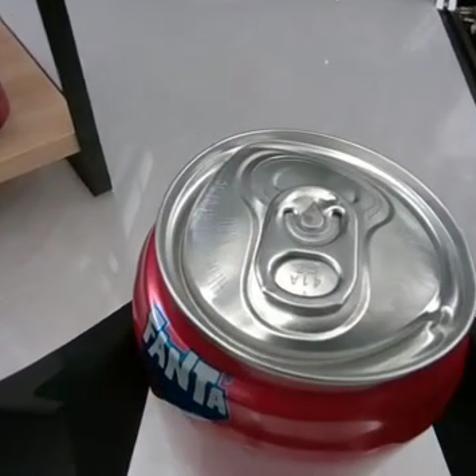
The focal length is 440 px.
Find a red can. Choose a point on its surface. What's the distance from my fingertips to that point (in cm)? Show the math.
Where the fingertips would meet: pixel (272, 314), depth ~ 11.0 cm
Red can: pixel (306, 295), depth ~ 6.9 cm
Forward = object depth - fingertip depth = 6.9 - 11.0 = -4.1 cm
Right of the fingertips ~ 0.2 cm
Down from the fingertips ~ -1.0 cm
Distance = sqrt(forward**2 + right**2 + down**2) = sqrt((-4.1)**2 + 0.2**2 + (-1.0)**2) = 4.2 cm
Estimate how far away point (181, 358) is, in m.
0.069
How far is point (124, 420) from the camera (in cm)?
7.9
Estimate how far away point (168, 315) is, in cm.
7.0
